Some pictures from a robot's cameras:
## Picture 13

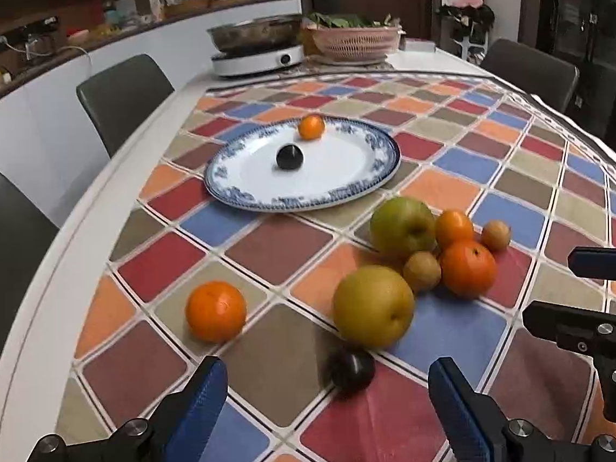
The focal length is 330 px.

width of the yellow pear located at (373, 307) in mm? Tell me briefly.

Probably around 46 millimetres.

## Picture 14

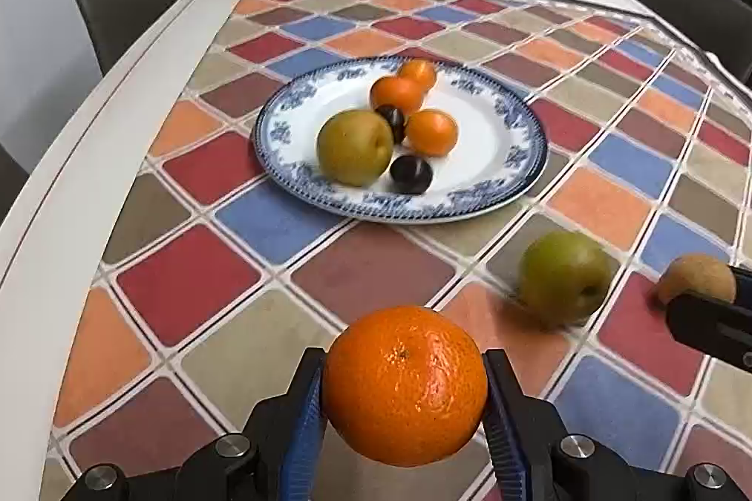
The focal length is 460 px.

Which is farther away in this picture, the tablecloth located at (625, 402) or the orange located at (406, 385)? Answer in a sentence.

It's the tablecloth.

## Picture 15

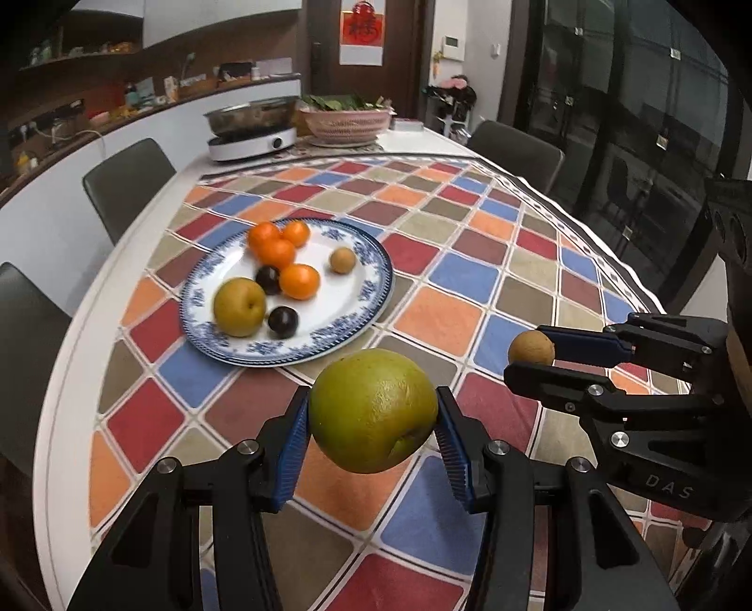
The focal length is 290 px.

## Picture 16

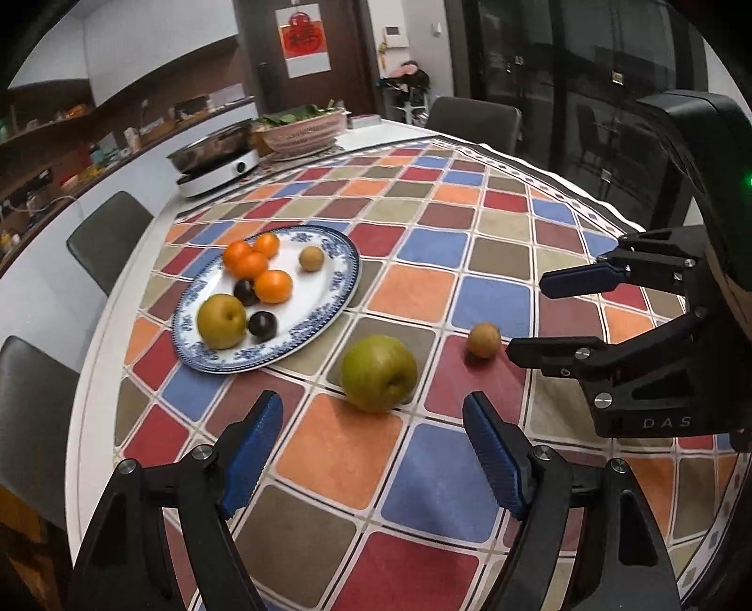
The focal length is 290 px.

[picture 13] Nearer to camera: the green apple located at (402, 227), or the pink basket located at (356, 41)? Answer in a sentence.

The green apple is closest.

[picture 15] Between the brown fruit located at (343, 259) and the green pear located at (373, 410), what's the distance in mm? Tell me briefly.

Roughly 209 millimetres in a straight line.

